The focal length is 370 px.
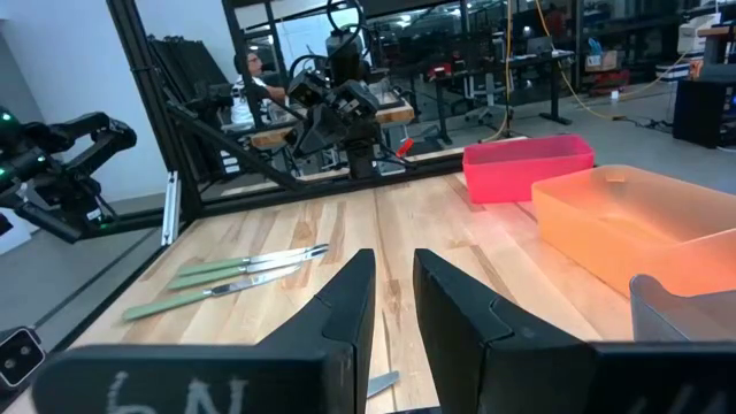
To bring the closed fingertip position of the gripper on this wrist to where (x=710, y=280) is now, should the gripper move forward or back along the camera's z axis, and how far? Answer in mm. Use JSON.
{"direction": "forward", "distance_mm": 201}

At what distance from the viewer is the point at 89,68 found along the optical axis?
3.367 meters

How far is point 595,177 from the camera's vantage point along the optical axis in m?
0.467

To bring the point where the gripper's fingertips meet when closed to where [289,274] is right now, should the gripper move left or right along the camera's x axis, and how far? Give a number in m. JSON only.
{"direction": "left", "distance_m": 0.111}

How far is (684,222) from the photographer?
15.58 inches

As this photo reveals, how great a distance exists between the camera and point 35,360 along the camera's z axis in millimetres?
382

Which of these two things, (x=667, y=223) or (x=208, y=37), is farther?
(x=208, y=37)

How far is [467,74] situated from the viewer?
4282mm

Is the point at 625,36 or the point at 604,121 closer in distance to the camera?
the point at 604,121

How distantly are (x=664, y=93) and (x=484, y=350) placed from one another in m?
5.791

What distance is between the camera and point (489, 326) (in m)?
0.065

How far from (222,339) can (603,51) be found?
5593mm

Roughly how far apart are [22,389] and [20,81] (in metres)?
4.223

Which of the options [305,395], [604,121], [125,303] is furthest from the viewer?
[604,121]

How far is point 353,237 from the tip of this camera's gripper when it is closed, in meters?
0.458

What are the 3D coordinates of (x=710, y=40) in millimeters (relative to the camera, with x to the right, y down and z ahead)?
(2802, -1348, 3041)

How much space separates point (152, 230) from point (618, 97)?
18.078ft

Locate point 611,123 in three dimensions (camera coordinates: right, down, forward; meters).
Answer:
(2.543, -0.860, 3.868)

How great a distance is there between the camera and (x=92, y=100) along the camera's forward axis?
345.6 centimetres

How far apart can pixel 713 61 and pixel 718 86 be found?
0.502 m

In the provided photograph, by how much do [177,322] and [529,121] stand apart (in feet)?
15.498

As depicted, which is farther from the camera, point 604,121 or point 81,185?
point 604,121

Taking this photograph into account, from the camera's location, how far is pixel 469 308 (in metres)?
0.072

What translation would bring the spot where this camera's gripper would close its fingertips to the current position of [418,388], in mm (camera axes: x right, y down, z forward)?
(31, 124, 186)

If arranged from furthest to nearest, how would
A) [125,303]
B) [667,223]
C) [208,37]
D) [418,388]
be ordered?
[208,37] → [125,303] → [667,223] → [418,388]

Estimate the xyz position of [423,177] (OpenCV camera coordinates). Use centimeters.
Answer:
(11.7, -5.8, 75.9)

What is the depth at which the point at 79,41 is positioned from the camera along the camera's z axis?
3.301 metres
